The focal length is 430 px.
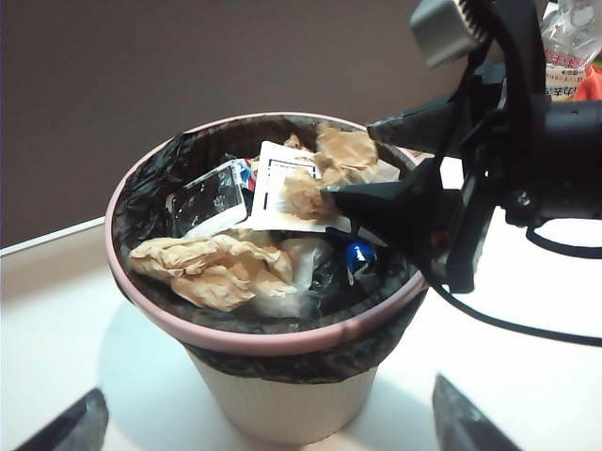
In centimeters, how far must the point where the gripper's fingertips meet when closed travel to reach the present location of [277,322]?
15.9

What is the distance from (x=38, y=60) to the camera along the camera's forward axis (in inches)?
19.20

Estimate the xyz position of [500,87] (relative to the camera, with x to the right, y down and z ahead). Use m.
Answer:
(0.107, -0.077, 0.238)

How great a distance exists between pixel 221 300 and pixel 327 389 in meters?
0.130

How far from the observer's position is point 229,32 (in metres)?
0.572

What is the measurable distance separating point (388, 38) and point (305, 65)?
0.155 m

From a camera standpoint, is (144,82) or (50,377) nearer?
(50,377)

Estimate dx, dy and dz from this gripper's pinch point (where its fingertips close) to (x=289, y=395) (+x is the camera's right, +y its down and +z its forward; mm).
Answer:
(-6, 92, 235)

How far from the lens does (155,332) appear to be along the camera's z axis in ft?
1.792

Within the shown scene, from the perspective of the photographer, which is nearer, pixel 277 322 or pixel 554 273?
pixel 277 322

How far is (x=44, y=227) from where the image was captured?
0.627 meters

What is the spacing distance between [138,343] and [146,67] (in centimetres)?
35.0

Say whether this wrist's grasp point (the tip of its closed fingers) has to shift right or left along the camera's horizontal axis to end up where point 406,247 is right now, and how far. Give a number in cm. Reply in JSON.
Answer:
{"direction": "right", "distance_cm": 6.0}

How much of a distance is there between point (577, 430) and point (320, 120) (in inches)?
16.46

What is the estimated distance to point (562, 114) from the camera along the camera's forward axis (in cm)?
19.8

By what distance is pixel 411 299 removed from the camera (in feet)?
0.890

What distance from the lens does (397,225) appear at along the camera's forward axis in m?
0.224

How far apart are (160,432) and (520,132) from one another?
1.481ft

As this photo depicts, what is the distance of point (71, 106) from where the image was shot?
53.7cm

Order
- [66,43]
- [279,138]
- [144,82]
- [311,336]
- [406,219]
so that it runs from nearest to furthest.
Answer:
[406,219] → [311,336] → [279,138] → [66,43] → [144,82]

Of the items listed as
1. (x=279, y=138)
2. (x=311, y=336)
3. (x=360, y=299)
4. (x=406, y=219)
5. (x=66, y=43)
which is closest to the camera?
(x=406, y=219)

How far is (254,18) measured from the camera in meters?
0.576

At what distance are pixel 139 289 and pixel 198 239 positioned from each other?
5.1cm

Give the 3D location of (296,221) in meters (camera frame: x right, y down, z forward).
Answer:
(-0.009, -0.004, 0.320)

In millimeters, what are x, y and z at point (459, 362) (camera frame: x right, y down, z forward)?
(178, 160, 507)

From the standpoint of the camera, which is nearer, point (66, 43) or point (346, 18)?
point (66, 43)

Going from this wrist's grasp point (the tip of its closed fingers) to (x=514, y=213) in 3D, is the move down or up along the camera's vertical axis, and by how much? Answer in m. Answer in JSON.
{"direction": "up", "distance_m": 0.044}
